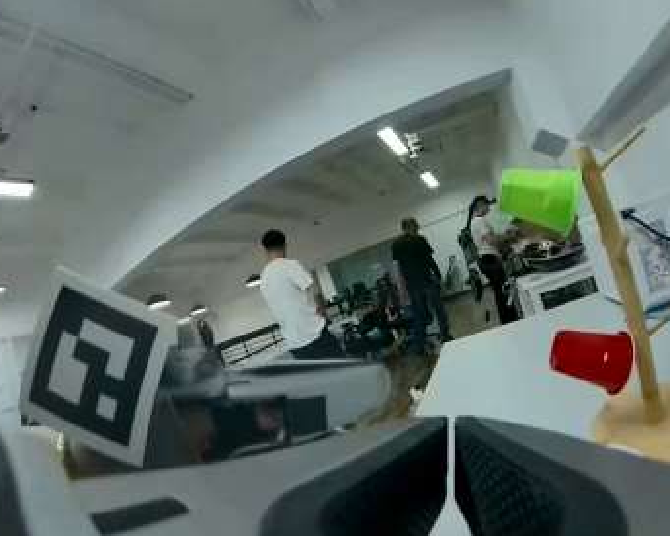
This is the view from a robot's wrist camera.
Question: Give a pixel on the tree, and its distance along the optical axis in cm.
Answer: <631, 294>, 18.8 cm

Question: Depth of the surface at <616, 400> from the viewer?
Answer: 24.4 cm.

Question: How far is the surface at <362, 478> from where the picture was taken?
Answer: 6.7 cm.

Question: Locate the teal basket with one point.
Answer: I can't answer that: there isn't a teal basket in the photo.

